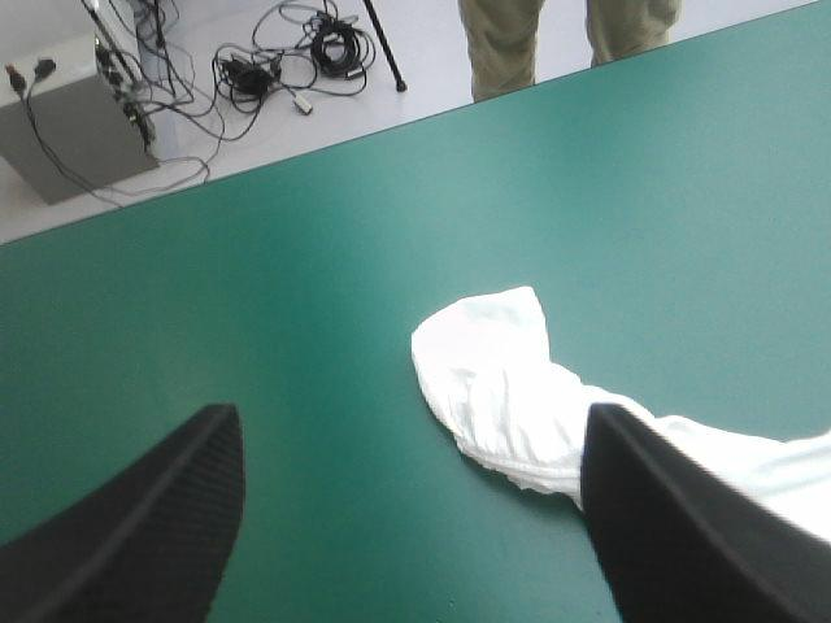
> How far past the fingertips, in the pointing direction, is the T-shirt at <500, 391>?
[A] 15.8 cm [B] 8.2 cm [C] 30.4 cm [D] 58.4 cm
C
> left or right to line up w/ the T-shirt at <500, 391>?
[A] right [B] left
A
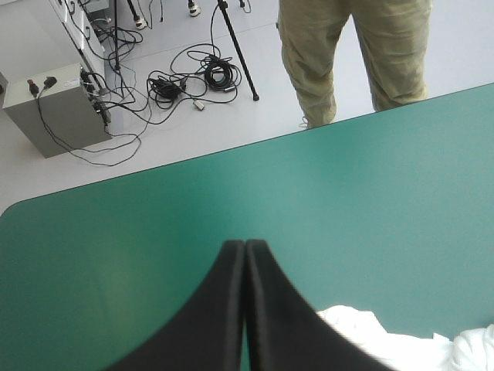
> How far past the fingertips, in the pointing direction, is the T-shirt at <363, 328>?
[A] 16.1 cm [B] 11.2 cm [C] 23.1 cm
C
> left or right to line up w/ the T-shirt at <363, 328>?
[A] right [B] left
A
